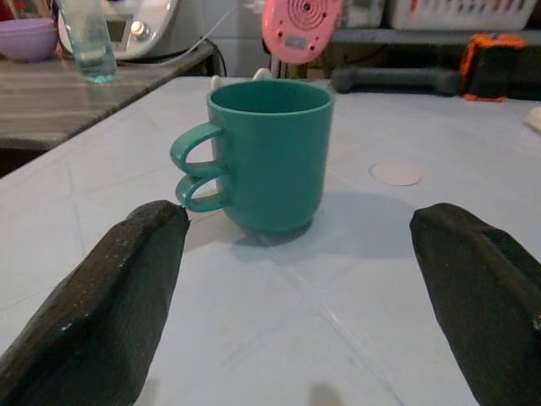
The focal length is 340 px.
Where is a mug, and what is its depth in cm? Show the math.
Position in the image: (268, 151)
Opposite edges: (172, 143), (326, 164)
Span in pixels = √((326 - 172)² + (164 - 143)²) = 155 px
Actual span ≈ 9.7 cm
Depth = focal length × actual span / span in pixels = 340 × 9.7 / 155 = 21.3 cm
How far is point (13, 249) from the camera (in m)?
0.239
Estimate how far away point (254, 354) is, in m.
0.170
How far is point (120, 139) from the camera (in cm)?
41.4
